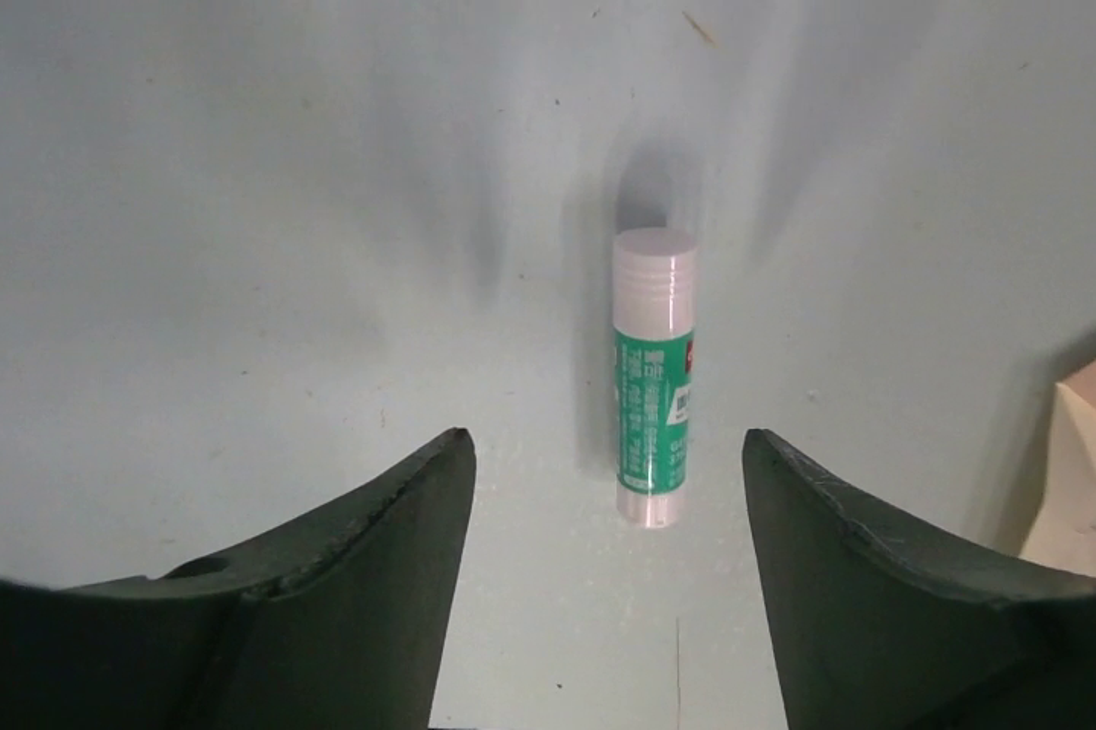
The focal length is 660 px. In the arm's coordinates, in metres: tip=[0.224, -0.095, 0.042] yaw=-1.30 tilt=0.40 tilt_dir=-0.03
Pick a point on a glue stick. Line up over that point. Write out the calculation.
Glue stick: pixel (655, 251)
Going straight down, the gripper lands at: (593, 380)
Error right in the image ~ 0.013 m
Error up in the image ~ 0.040 m
Image right, in the arm's axes = (cos(yaw), sin(yaw)) = (cos(-1.30), sin(-1.30)) = (0.267, -0.964)
Image up, in the arm's axes = (-sin(yaw), cos(yaw)) = (0.964, 0.267)
Move = error right * image right + error up * image up = 0.013 * (0.267, -0.964) + 0.040 * (0.964, 0.267) = (0.042, -0.002) m
Goal = tip + move = (0.224, -0.095) + (0.042, -0.002) = (0.266, -0.097) m
Distance to move = sqrt(0.042**2 + (-0.002)**2) = 0.042 m
Lined up already (within 0.02 m)? 0.042 >= 0.02, so no
